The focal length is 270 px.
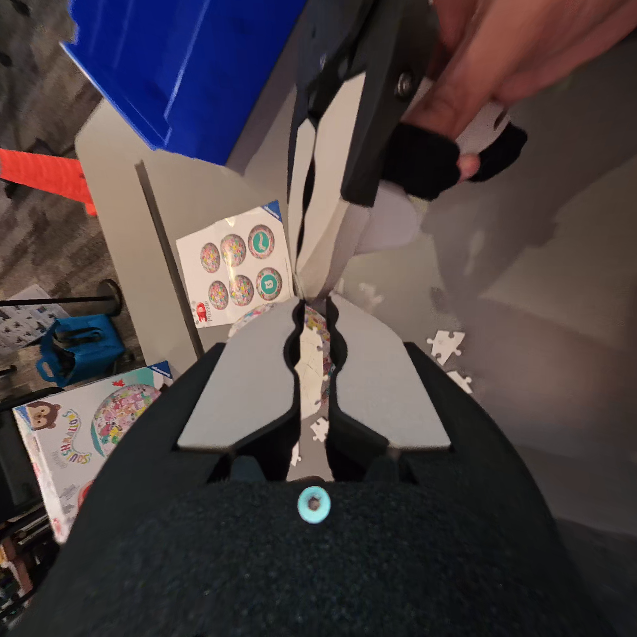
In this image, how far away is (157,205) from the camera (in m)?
0.45

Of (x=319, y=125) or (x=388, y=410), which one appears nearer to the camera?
(x=388, y=410)

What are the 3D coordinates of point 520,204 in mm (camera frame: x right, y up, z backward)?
(179, 101, -237)

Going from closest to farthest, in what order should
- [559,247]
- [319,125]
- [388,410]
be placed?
[388,410] < [319,125] < [559,247]

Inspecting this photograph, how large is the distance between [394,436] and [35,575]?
2635 millimetres

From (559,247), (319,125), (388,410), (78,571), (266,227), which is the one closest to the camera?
(78,571)

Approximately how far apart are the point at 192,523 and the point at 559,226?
0.31 metres

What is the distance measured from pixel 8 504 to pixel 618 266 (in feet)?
6.31

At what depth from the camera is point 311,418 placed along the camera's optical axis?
377 mm

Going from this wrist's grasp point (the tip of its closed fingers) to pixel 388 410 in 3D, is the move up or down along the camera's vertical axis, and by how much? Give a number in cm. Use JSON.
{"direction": "down", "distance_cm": 3.4}

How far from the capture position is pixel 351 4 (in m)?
0.09

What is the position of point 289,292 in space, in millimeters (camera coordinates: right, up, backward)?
(-39, 35, -356)

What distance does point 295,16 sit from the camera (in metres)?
0.29

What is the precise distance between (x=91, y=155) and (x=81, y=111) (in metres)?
1.70

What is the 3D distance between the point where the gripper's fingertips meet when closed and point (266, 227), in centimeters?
25.4

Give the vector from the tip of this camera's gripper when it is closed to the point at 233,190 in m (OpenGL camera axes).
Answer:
(-0.118, 0.170, -0.231)

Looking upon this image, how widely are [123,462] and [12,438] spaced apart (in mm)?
1795

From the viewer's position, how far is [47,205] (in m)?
1.94

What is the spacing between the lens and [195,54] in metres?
0.25

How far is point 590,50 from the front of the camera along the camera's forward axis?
0.11 metres

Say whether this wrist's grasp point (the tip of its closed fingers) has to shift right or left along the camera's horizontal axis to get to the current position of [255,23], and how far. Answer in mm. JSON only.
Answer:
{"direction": "left", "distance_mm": 61}

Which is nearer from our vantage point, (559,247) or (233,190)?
(559,247)

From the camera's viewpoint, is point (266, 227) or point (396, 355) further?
point (266, 227)

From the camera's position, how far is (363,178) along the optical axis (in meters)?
0.10

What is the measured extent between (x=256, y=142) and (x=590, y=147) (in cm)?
33.7

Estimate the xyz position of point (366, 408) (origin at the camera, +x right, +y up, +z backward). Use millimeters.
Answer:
(13, -24, -72)

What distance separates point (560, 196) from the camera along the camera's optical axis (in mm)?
224
